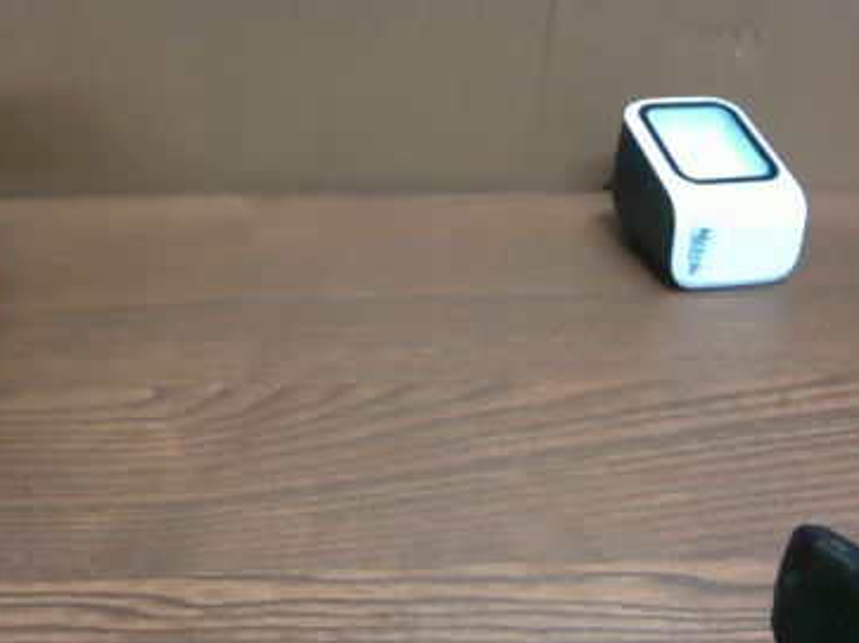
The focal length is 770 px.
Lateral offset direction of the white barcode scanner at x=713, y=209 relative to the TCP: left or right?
right
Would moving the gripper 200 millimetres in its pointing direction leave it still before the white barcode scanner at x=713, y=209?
Yes.
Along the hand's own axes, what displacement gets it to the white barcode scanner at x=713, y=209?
Right: 212 millimetres, down: 84 millimetres, forward: 366 millimetres.
